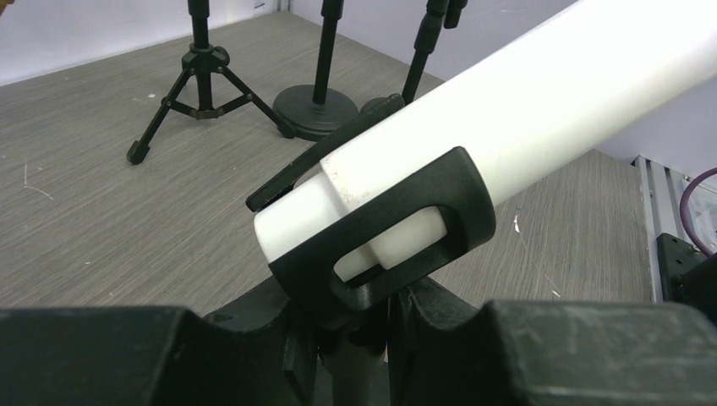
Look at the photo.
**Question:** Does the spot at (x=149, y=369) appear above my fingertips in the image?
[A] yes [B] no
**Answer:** [B]

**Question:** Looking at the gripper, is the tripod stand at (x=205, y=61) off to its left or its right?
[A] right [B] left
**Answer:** [B]

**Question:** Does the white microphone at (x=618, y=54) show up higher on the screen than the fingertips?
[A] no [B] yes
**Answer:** [B]

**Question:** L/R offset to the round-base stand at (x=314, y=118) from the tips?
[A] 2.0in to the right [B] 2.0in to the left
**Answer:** [B]

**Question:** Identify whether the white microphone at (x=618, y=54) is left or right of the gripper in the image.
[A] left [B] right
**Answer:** [B]

